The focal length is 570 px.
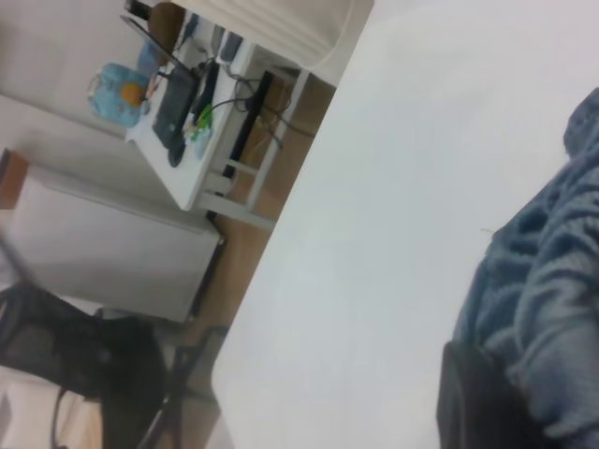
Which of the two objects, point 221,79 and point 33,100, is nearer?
point 221,79

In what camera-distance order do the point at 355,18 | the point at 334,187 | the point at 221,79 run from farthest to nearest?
1. the point at 221,79
2. the point at 355,18
3. the point at 334,187

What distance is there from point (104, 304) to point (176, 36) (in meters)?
1.615

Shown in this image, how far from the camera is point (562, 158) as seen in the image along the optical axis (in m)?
0.413

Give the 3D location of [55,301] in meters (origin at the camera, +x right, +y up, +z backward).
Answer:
(-1.167, -0.348, -2.806)

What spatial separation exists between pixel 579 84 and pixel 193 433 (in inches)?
104.39

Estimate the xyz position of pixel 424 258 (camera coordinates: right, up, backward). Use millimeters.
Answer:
(116, -25, -508)

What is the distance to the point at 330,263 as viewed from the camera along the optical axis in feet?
2.104

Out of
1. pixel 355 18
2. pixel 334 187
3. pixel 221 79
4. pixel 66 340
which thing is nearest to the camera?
pixel 334 187

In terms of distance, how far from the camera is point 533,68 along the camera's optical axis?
46.2 centimetres

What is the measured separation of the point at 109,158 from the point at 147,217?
405 mm

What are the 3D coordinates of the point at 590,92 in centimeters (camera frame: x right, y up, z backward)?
(21.0, 9.9, -40.9)

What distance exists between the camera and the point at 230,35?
1659mm

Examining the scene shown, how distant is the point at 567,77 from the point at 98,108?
8.949 feet

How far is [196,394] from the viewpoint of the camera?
280.4cm

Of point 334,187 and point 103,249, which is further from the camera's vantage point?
point 103,249

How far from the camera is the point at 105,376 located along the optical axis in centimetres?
289.9

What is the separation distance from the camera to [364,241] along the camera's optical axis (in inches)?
23.42

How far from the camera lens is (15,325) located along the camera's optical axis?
9.029ft

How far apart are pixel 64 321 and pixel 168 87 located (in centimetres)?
130.0

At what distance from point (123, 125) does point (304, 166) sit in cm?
234.3

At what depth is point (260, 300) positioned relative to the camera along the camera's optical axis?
768 mm
